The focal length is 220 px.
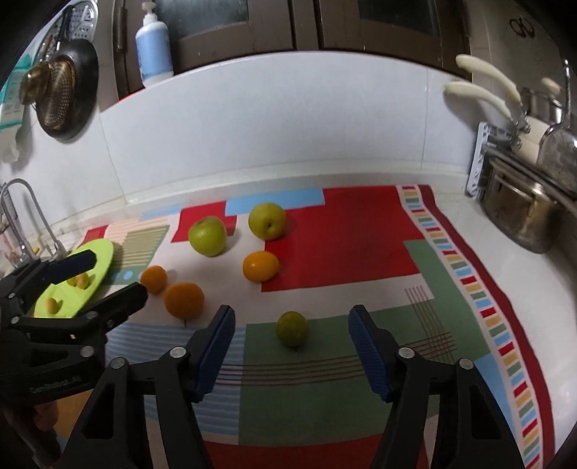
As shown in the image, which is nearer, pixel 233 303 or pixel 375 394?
pixel 375 394

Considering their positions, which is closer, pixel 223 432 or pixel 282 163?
pixel 223 432

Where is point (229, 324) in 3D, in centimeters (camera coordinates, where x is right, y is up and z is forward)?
(-3.1, -3.8, 10.4)

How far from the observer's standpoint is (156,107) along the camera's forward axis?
260 millimetres

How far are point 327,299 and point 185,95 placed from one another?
353 millimetres

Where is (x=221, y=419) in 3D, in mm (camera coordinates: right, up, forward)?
(-53, -128, 124)

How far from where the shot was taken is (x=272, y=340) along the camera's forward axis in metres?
0.18

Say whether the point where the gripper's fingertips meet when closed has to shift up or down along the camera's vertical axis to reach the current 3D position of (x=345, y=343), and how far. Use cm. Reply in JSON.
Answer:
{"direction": "down", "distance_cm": 4.3}

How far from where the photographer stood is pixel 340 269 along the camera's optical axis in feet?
0.78

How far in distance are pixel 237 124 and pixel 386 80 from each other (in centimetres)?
25.1

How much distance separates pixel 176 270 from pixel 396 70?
444mm

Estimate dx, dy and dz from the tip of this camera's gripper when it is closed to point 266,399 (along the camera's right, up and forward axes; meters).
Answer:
(-0.020, -0.077, 0.009)

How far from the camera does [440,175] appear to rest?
34.3cm

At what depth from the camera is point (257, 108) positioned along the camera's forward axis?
28.6 cm

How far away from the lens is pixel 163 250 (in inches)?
11.57

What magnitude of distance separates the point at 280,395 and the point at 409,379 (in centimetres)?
11.7

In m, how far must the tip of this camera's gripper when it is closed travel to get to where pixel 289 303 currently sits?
0.08

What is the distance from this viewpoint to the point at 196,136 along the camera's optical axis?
0.30 meters

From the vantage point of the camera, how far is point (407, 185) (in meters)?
0.33

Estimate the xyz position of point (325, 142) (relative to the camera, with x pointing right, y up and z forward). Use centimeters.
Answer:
(5.4, 17.0, 32.7)

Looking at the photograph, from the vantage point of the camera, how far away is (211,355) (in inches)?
3.08

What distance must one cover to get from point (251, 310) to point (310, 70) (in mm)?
330

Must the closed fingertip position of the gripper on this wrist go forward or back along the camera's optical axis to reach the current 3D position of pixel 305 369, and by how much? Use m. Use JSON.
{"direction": "forward", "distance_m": 0.027}

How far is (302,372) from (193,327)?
0.368 ft

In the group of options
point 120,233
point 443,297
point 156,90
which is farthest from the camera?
point 120,233

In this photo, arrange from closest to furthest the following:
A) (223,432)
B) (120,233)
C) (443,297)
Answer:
(223,432)
(443,297)
(120,233)

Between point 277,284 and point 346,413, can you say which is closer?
point 346,413
